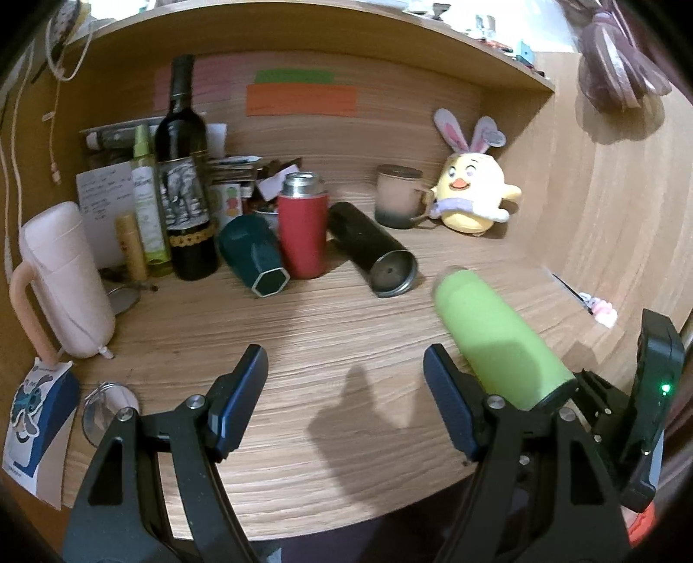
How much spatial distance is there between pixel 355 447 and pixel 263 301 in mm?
192

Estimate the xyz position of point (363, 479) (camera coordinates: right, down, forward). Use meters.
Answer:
(0.011, 0.128, 0.137)

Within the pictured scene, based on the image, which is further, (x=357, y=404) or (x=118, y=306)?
(x=118, y=306)

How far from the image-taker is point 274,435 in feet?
0.53

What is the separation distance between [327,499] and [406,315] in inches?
8.18

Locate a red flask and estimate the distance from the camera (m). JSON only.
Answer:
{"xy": [301, 230], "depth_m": 0.299}

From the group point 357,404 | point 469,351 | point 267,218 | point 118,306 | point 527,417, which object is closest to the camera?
point 527,417

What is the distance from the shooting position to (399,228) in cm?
51.3

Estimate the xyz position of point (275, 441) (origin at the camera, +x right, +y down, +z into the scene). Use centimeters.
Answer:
(-4.9, 11.2, 15.6)

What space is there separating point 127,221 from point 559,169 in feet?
2.33

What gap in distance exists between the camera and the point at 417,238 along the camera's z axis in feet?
1.59

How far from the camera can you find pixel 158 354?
206mm

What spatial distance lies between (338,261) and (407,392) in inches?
9.07

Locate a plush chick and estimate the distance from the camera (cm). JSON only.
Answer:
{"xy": [472, 191], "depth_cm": 45.3}

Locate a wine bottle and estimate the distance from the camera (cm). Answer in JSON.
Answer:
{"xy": [182, 173], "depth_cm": 24.4}

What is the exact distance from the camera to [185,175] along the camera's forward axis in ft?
0.81

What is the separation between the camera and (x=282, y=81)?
0.37 metres

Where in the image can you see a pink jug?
(65, 282)

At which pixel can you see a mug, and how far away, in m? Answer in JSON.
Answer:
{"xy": [399, 195], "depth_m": 0.473}

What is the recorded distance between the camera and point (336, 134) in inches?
17.98

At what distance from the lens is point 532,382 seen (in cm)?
14.5

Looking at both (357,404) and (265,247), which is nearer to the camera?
(357,404)
